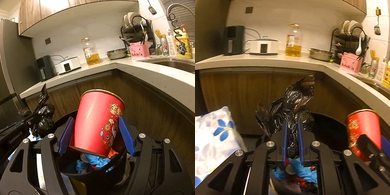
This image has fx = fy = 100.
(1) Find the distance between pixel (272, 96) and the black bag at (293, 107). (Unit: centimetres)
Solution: 62.0 cm
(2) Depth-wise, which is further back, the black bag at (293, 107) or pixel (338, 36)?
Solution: Pixel (338, 36)
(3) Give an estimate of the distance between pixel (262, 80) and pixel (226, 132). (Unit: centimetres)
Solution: 46.1 cm
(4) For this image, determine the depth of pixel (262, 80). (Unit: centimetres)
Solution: 67.0 cm
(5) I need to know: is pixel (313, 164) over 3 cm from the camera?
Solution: Yes
